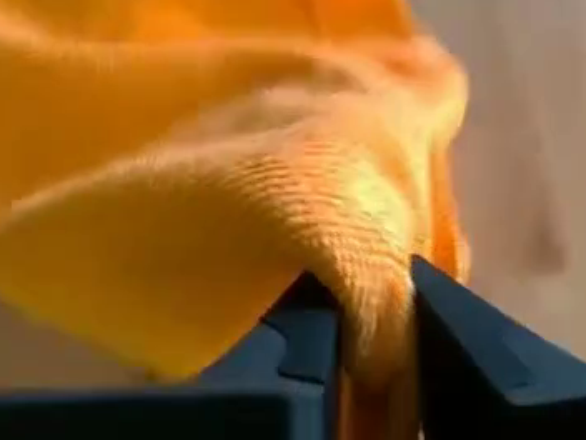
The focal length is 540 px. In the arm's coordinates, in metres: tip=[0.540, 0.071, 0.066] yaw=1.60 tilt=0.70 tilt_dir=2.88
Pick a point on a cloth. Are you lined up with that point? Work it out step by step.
Cloth: at (162, 87)
Where the gripper would land, going straight down: (313, 311)
Offset right in the image ≈ -0.051 m
Offset up in the image ≈ 0.061 m
Image right, in the arm's axes = (cos(yaw), sin(yaw)) = (cos(1.60), sin(1.60)) = (-0.029, 1.000)
Image up, in the arm's axes = (-sin(yaw), cos(yaw)) = (-1.000, -0.029)
Move = offset right * image right + offset up * image up = -0.051 * (-0.029, 1.000) + 0.061 * (-1.000, -0.029) = (-0.060, -0.053) m
Goal = tip + move = (0.540, 0.071) + (-0.060, -0.053) = (0.480, 0.018) m
Length of the move = sqrt((-0.060)^2 + (-0.053)^2) = 0.080 m
Lined up (within 0.02 m)? 0.080 >= 0.02, so no
